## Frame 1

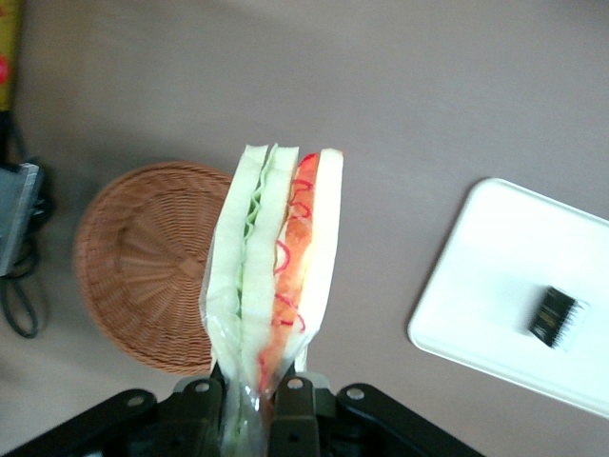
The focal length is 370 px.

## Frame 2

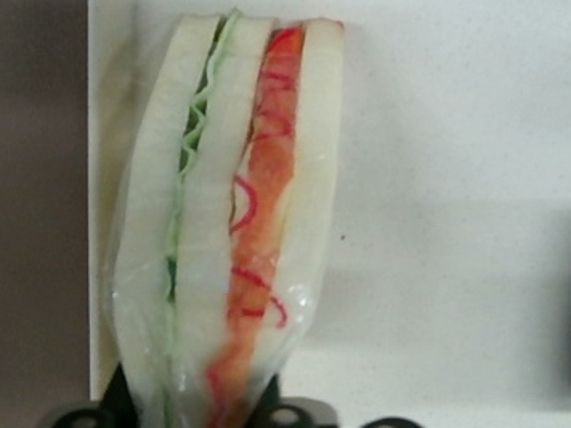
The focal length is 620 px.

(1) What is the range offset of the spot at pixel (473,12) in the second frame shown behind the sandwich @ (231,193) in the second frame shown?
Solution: About 4.4 centimeters further away.
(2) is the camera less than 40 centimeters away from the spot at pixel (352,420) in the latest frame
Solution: yes
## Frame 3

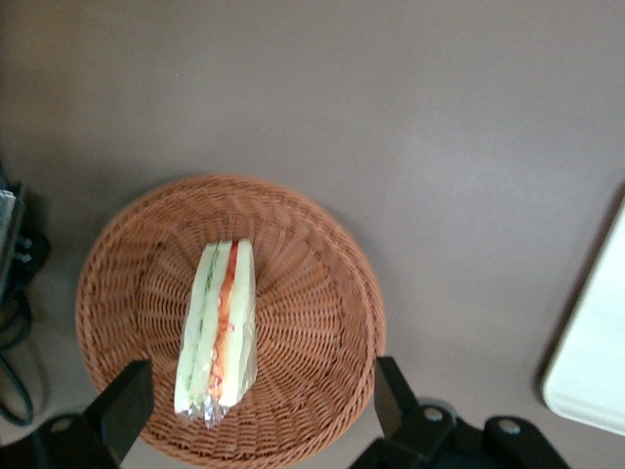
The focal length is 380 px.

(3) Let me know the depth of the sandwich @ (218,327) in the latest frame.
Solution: Maybe 30.9 centimeters.
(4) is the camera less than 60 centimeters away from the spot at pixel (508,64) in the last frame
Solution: yes
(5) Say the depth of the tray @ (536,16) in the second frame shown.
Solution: Close to 18.1 centimeters.
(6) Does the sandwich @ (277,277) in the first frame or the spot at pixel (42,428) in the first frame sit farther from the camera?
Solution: The spot at pixel (42,428) in the first frame, I'd say.
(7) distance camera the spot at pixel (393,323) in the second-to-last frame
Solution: The camera is 21.6 centimeters from the spot at pixel (393,323) in the second-to-last frame.
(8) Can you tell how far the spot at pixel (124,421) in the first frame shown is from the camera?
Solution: Estimated at 9.8 centimeters.
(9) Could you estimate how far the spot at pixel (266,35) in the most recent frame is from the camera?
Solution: The depth is 35.3 centimeters.
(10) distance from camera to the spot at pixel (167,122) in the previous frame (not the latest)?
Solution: Looks like 14.6 centimeters.
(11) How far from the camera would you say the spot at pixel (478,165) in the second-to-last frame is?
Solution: 19.7 centimeters from the camera.
